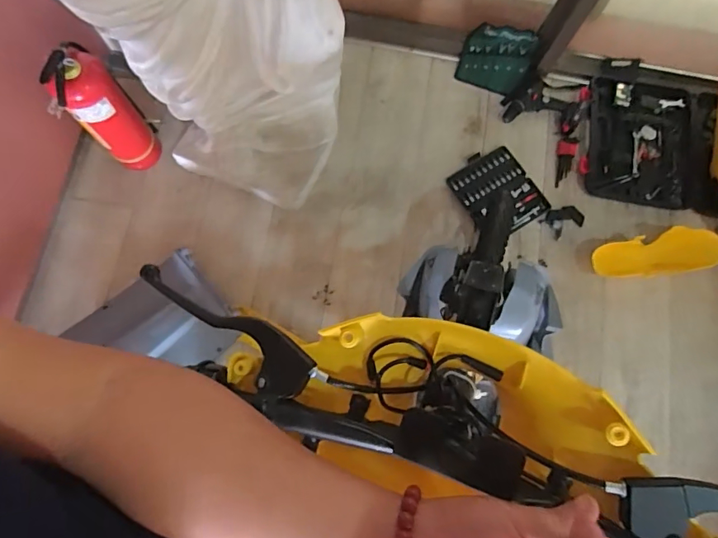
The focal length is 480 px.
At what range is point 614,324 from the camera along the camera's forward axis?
1293mm

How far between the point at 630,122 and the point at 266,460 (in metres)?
1.540

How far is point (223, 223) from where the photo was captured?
1.392m

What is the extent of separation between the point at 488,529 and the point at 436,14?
67.63 inches

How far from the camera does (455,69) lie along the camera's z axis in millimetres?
1483

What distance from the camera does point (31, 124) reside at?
1.317 metres

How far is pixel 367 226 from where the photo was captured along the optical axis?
4.604ft

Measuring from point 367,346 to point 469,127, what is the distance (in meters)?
1.234

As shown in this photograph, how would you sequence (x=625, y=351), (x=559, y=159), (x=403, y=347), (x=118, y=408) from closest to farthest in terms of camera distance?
(x=118, y=408)
(x=403, y=347)
(x=625, y=351)
(x=559, y=159)

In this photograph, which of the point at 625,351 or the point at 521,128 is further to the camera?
the point at 521,128

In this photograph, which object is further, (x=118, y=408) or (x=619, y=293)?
(x=619, y=293)

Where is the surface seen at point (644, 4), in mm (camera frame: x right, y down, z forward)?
(924, -856, 1494)

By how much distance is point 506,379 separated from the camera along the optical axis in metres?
0.394

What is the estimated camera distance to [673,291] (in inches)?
52.30

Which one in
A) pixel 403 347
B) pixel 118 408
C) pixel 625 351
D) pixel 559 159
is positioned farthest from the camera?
pixel 559 159

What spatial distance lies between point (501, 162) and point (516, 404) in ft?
3.748

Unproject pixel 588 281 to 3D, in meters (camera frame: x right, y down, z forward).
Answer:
(0.633, 0.034, 1.315)

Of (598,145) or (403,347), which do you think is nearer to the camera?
(403,347)

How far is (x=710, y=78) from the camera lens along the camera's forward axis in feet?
4.629

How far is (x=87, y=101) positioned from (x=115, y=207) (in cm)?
36.6

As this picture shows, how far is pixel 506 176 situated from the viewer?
1.399 metres

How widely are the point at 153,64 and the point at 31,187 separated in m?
0.794

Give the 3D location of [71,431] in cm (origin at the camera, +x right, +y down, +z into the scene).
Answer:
(-16.3, 9.2, 27.6)
